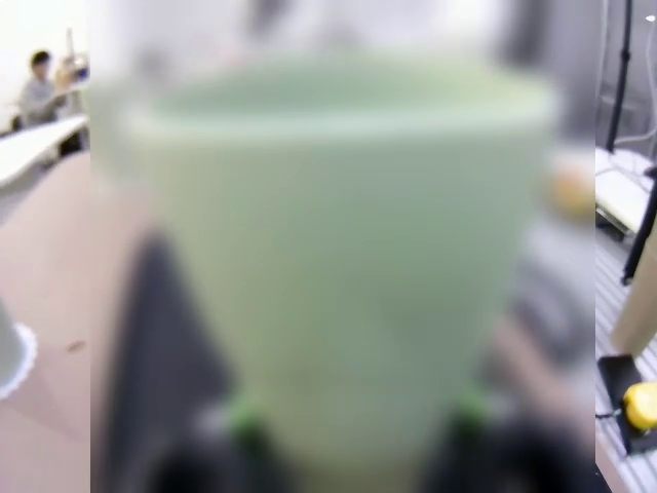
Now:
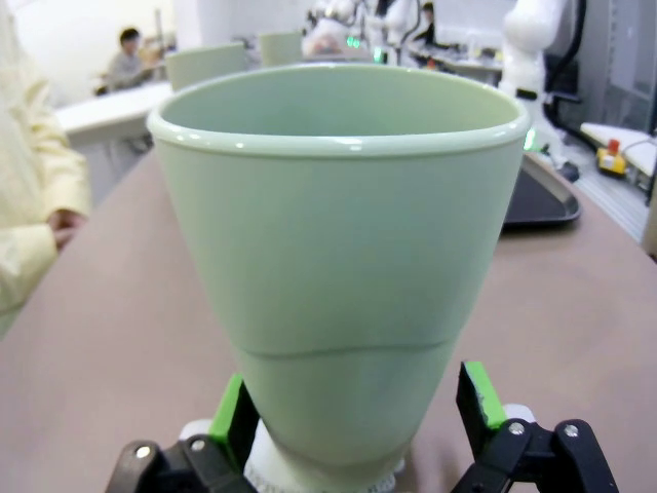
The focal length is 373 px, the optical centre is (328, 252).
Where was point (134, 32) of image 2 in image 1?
[46, 55]
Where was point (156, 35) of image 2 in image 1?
[69, 56]
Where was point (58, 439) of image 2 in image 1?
out of view
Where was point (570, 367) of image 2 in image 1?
out of view
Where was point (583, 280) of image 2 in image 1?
out of view
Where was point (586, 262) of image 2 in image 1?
out of view
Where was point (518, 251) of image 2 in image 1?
out of view
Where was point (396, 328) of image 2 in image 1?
moved
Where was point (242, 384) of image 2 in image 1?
on the gripper
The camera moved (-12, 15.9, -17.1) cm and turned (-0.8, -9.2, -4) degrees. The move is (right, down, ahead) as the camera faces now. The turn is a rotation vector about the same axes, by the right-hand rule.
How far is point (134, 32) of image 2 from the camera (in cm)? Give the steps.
Match in image 1: (46, 55)
Lens distortion: too large to triangulate
Depth by eye ≈ 256.8 cm
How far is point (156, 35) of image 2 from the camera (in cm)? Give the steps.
Match in image 1: (69, 56)
Lens distortion: too large to triangulate
Depth by eye ≈ 315.1 cm
